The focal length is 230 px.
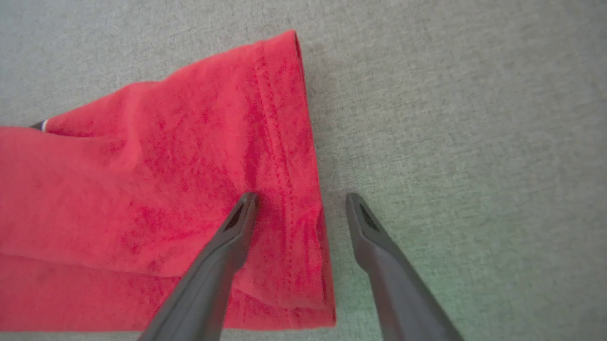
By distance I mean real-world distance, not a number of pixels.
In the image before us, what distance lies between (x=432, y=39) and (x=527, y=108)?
48 millimetres

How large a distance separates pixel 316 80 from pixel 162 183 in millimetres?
83

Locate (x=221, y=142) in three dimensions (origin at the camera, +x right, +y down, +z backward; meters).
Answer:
(-0.034, -0.012, -0.101)

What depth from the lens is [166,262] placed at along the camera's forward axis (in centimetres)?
10.5

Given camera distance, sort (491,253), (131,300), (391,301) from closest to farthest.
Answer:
(391,301) < (491,253) < (131,300)

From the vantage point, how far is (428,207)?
95 millimetres

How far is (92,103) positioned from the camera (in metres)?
0.117

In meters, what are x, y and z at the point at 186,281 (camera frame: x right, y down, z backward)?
(-0.032, 0.031, -0.064)

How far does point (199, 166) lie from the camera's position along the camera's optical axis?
102 millimetres

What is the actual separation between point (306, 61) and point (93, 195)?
0.126m

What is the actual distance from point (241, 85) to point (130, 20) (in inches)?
4.17

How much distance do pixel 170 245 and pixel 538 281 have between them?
0.156 m

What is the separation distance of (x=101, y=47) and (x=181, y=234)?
0.417ft

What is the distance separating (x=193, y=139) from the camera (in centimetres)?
10.1

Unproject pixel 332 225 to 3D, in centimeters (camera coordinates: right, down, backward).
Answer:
(1.3, 2.4, -10.2)

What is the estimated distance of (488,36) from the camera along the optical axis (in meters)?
0.096

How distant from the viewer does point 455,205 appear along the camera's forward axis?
9.3 centimetres

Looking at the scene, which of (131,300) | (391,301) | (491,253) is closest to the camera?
(391,301)

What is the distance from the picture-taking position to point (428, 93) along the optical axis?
9.7cm

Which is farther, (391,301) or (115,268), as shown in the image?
(115,268)

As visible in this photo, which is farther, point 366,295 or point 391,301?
point 366,295

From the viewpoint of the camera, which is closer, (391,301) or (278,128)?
(391,301)

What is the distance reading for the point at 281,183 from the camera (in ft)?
0.323
